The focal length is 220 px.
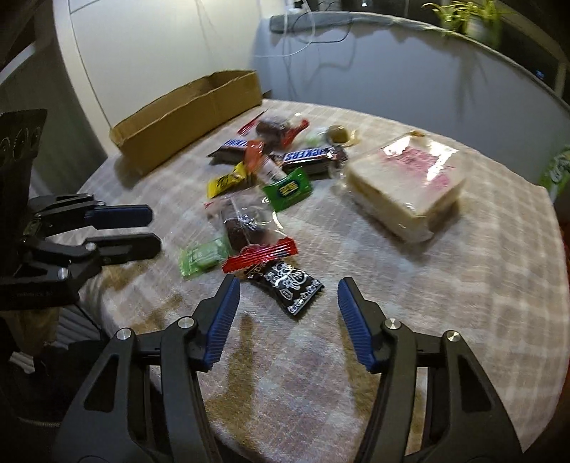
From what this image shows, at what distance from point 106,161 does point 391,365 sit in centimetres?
54.2

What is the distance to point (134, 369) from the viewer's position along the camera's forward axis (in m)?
0.049

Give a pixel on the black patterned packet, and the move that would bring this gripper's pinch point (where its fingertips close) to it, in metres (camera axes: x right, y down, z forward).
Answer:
(292, 285), offset (0.003, 0.003, 0.011)

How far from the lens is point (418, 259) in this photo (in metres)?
0.147

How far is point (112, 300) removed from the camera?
147mm

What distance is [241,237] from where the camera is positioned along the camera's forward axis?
167mm

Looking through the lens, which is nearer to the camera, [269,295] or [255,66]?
[269,295]

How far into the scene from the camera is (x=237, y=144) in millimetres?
239

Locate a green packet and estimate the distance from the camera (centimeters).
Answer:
(288, 188), 19.5 centimeters

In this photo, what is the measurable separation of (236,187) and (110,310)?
0.178 meters

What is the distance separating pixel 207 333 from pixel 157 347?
2.1 centimetres

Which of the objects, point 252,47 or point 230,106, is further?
point 252,47

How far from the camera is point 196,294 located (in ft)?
0.493

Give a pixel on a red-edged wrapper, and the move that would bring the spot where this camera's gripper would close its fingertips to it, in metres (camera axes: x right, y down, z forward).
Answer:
(261,255), offset (-0.018, -0.016, 0.021)

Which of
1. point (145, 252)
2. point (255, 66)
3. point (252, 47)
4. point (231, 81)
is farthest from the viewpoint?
point (255, 66)

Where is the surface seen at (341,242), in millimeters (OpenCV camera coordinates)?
(42, 13, 166)

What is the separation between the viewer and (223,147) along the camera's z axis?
241mm

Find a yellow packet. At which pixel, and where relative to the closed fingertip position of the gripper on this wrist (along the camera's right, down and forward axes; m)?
(227,183), offset (-0.060, -0.078, 0.083)

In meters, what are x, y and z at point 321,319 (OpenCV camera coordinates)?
(0.023, 0.061, 0.131)

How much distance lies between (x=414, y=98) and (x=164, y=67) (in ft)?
2.391

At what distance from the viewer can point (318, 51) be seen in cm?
56.7

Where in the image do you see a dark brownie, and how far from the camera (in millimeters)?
(245, 228), 171 millimeters
